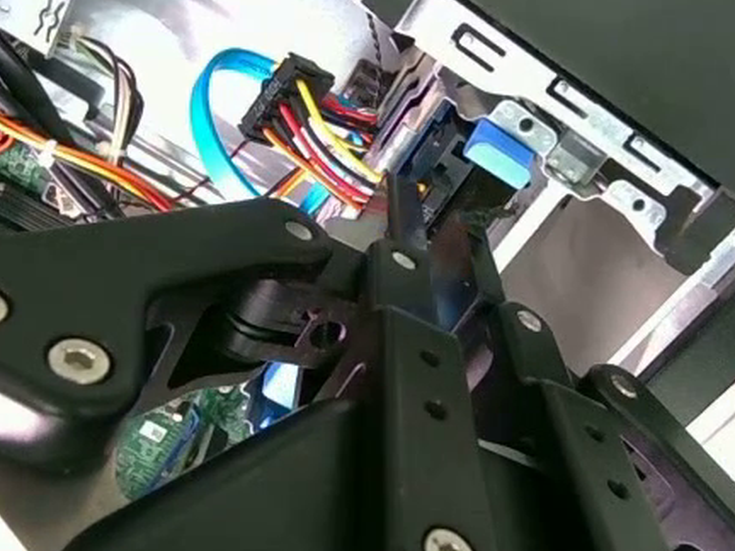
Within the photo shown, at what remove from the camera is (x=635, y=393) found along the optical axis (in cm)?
11.8

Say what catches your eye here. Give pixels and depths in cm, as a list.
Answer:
- plug (284, 92): 16.8 cm

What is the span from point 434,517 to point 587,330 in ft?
0.59

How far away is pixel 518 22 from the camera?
13.6 centimetres

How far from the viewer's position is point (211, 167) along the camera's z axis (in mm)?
165

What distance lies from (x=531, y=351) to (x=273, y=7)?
237 mm

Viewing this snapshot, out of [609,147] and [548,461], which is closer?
[548,461]

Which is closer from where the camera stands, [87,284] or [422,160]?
[87,284]

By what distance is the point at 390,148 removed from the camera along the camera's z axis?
7.08 inches

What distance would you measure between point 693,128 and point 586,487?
0.10 metres

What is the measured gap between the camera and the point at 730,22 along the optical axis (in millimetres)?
134

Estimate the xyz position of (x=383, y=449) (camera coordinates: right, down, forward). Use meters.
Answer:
(0.002, 0.019, 0.074)

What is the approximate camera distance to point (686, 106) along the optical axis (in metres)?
0.14

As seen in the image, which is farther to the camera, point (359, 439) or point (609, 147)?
point (609, 147)

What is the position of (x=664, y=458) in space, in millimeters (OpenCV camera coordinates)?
(46, 29, 104)

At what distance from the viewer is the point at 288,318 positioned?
112 millimetres

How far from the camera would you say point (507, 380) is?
0.11 metres

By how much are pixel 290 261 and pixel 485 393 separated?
41 millimetres
